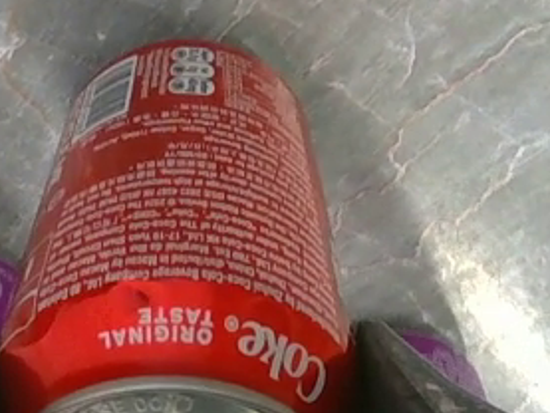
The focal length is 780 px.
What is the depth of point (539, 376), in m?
0.270
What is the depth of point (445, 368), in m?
0.242
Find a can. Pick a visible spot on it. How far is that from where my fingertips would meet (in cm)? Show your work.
Where the fingertips would meet: pixel (180, 332), depth ≈ 14.9 cm
Can: pixel (173, 372), depth ≈ 10.9 cm
Forward = object depth - fingertip depth = 10.9 - 14.9 = -4.0 cm
Right of the fingertips ≈ 0.0 cm
Down from the fingertips ≈ 0.0 cm
Total distance = √(forward² + right² + down²) = √((-4.0)² + 0.0² + 0.0²) = 4.0 cm
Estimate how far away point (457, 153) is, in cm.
21.7
